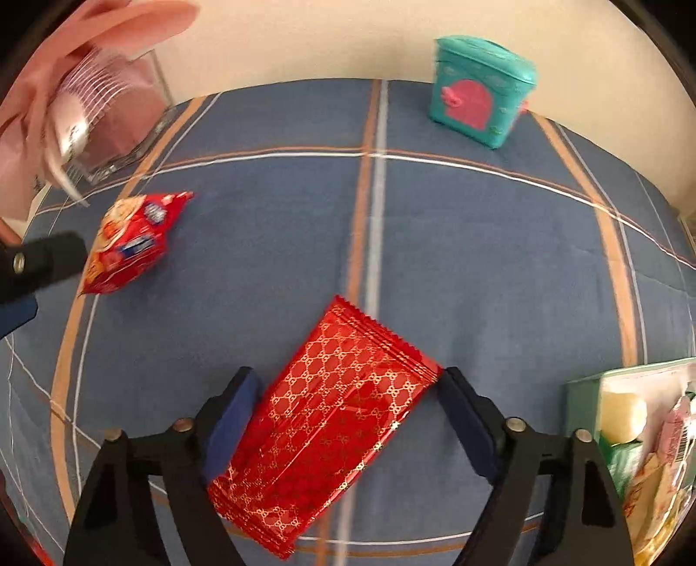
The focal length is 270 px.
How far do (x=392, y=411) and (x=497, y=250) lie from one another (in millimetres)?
110

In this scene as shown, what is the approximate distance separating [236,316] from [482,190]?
17.5cm

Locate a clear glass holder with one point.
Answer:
(122, 144)

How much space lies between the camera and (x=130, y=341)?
4.97 inches

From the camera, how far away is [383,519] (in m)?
0.093

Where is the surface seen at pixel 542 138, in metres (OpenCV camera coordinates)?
(0.214, -0.175, 0.193)

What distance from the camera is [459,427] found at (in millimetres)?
86

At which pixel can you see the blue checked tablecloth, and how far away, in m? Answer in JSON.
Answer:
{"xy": [479, 261], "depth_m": 0.137}

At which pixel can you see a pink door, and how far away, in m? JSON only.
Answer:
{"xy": [479, 92], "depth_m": 0.140}

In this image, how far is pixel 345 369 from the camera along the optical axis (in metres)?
0.109

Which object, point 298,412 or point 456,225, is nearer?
point 298,412

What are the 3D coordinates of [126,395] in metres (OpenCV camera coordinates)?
(-0.135, 0.059, 0.114)

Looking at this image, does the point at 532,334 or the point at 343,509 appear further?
the point at 532,334

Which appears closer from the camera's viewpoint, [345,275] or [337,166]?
[345,275]

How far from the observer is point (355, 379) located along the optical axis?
10.5cm

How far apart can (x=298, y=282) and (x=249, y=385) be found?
0.058m

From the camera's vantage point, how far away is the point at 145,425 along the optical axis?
10.8 centimetres

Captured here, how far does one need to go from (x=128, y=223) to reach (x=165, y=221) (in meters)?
0.025

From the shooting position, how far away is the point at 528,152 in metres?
0.179

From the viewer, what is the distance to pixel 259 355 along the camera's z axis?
123 millimetres
